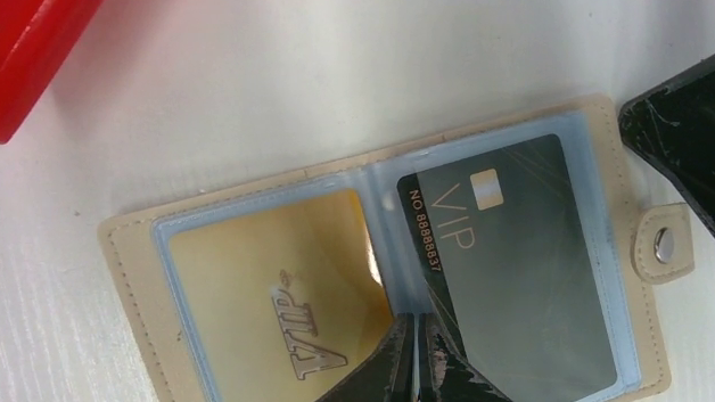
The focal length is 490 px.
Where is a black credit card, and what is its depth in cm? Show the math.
Pixel: (487, 204)
Opposite edges: (434, 306), (590, 261)
Size in pixels = √((590 − 434)² + (306 − 261)²) = 162 px
Real size ≈ 5.5 cm
Depth = focal length × real size / size in pixels = 490 × 5.5 / 162 = 16.6 cm
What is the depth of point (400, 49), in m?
0.148
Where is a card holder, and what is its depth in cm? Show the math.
Pixel: (222, 257)
Opposite edges: (147, 365), (630, 244)
Size in pixels = √((630 − 147)² + (365 − 244)²) = 498 px
Real size ≈ 15.7 cm
Depth = focal length × real size / size in pixels = 490 × 15.7 / 498 = 15.4 cm
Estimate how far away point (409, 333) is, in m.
0.124
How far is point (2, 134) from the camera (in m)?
0.107
